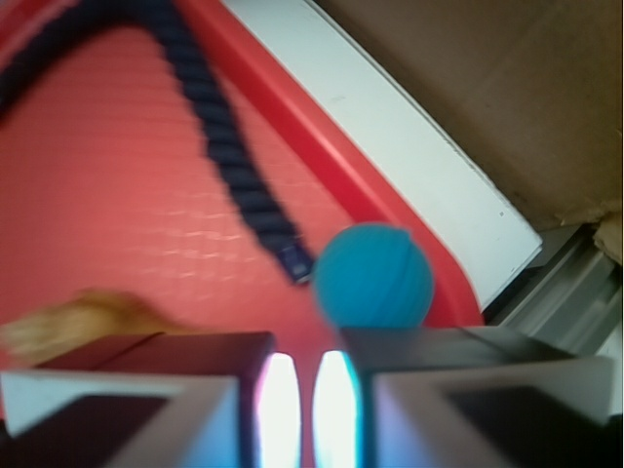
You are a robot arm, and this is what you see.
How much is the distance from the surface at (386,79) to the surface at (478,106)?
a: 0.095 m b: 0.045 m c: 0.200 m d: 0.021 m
b: 0.045 m
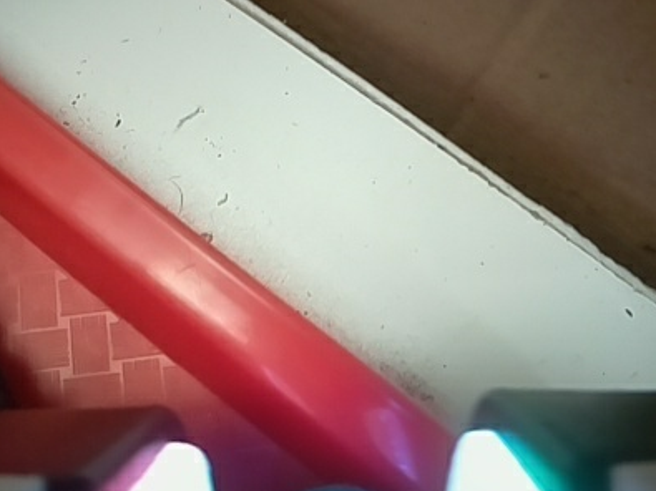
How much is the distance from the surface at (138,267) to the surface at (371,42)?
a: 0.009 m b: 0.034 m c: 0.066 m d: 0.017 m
c: 0.066 m
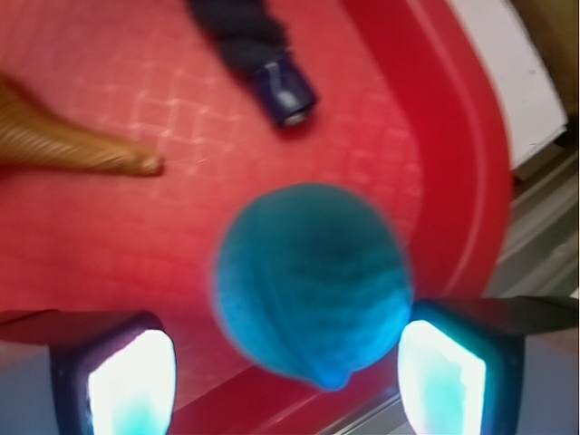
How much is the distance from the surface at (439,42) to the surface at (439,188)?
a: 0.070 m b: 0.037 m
b: 0.037 m
